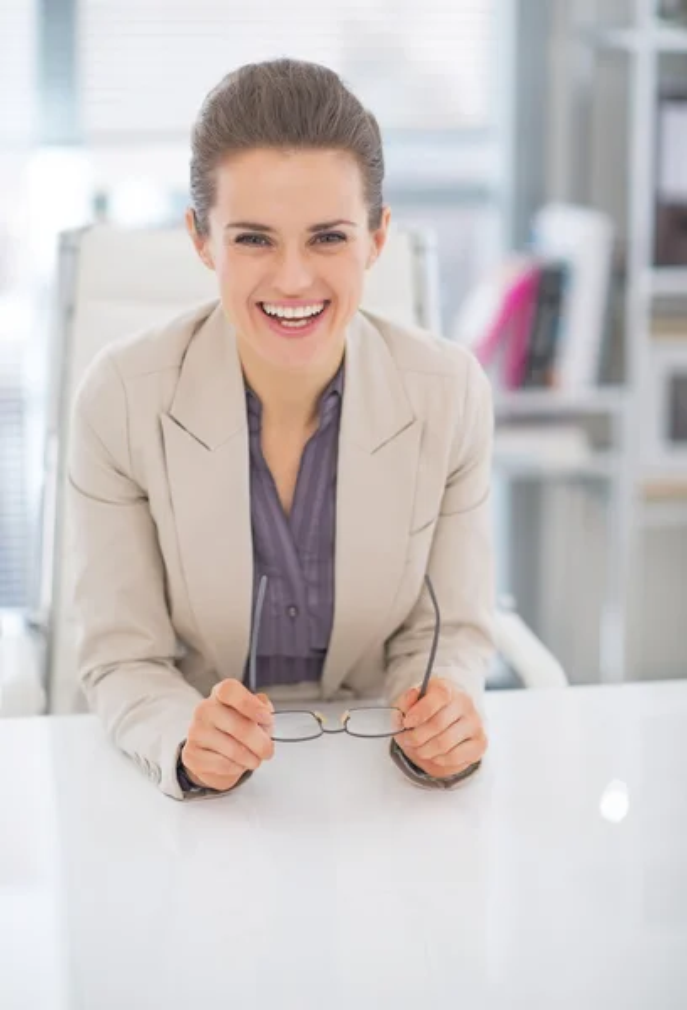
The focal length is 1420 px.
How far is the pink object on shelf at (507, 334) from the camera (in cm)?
277.5
